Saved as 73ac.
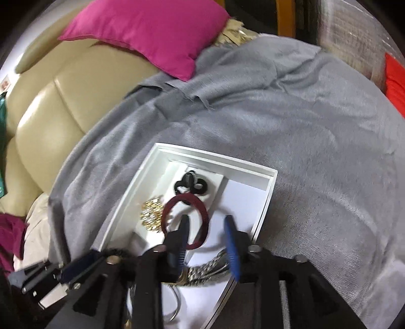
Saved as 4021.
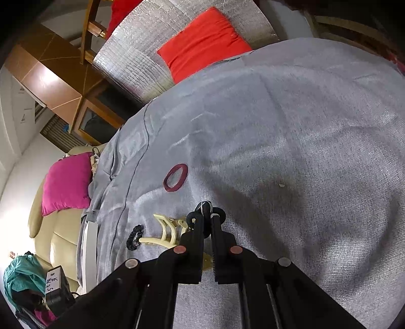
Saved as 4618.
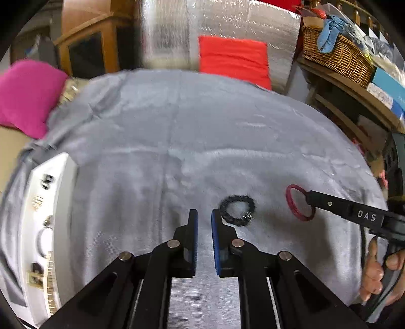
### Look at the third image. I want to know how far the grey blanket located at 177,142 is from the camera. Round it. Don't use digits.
Thirteen inches

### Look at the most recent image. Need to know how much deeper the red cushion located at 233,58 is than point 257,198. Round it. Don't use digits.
Sixteen inches

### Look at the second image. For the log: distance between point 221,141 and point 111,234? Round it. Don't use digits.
Fourteen inches

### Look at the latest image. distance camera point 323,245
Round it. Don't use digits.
Seven inches

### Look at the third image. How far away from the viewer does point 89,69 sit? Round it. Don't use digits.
Twenty-three inches

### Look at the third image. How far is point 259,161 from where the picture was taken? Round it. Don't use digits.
Eleven inches

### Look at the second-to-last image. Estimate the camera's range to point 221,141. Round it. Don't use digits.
Nine inches

